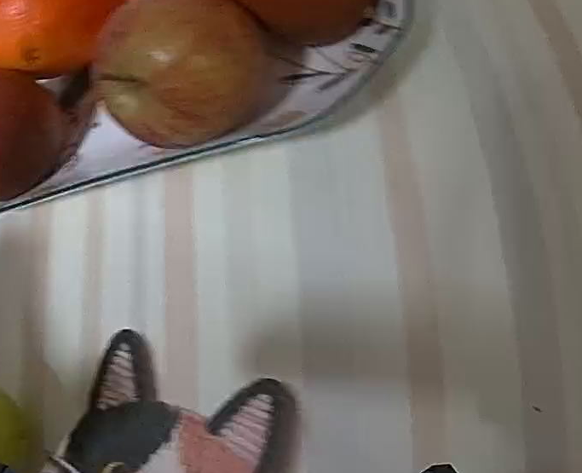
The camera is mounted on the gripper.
Q: How far does point (x=285, y=329) lie from the point of view of this shot?
(1) 33.7 cm
(2) 19.4 cm
A: 2
Q: Depth estimate for point (x=364, y=392), please.
(1) 17.8 cm
(2) 4.6 cm
(3) 9.1 cm
(4) 2.4 cm
A: 1
Q: Can you tell how far point (x=62, y=353) is from the camera?
(1) 86.8 cm
(2) 22.1 cm
(3) 11.1 cm
(4) 43.8 cm
A: 2
Q: Tell me the distance from the viewpoint to point (x=389, y=48).
(1) 9.8 cm
(2) 36.3 cm
(3) 18.8 cm
(4) 5.1 cm
A: 3
Q: Point (x=45, y=121) is how far from point (x=389, y=48)?
(1) 15.5 cm
(2) 30.8 cm
(3) 21.9 cm
(4) 43.4 cm
A: 1
Q: How far back from the lens is point (x=45, y=121)?
(1) 14.2 cm
(2) 22.4 cm
A: 2
Q: Tell me the distance from the camera to point (x=400, y=186).
(1) 12.4 cm
(2) 4.8 cm
(3) 7.7 cm
(4) 20.0 cm
A: 4
